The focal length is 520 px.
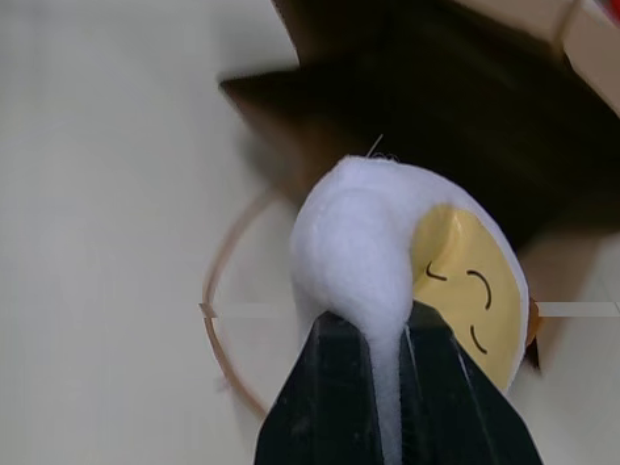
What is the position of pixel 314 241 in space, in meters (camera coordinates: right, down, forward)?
(0.001, 0.002, 0.089)

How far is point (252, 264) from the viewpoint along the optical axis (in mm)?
238

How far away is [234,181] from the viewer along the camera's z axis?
10.26 inches

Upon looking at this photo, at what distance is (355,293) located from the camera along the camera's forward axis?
7.9 cm

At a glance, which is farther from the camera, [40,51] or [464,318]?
[40,51]

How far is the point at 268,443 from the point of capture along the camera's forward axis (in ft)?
0.204

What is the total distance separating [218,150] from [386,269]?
0.200 meters

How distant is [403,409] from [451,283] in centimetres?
5.3

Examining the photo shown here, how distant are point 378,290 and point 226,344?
14.8 centimetres

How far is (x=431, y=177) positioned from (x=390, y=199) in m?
0.025

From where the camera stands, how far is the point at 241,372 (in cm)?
21.0

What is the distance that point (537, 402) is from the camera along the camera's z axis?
233 millimetres

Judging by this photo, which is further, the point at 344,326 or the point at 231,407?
the point at 231,407

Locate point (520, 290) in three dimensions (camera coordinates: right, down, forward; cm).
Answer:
(5.4, 1.5, 13.1)

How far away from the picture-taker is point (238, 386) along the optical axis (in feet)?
0.677

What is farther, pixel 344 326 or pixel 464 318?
pixel 464 318

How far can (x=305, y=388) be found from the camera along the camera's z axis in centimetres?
6.6

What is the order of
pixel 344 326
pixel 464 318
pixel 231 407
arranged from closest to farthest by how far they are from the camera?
pixel 344 326 < pixel 464 318 < pixel 231 407

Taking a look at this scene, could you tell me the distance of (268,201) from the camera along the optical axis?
25.8 cm

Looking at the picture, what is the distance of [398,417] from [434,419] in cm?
1.3

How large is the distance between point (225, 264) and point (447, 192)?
133mm

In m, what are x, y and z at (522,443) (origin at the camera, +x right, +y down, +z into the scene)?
(0.026, 0.026, 0.061)

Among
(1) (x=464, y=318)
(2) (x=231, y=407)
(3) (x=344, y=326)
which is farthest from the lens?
(2) (x=231, y=407)
